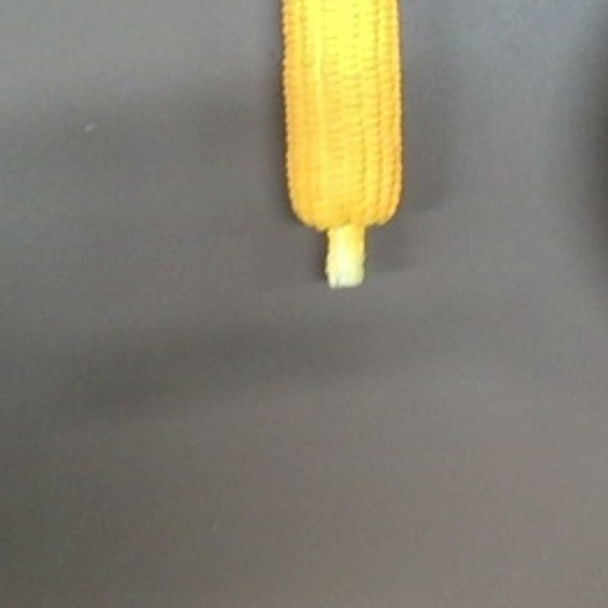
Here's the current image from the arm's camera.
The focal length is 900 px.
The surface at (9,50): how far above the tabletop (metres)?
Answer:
0.000
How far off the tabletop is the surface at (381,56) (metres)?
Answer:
0.032
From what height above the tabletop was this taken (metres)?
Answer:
0.424
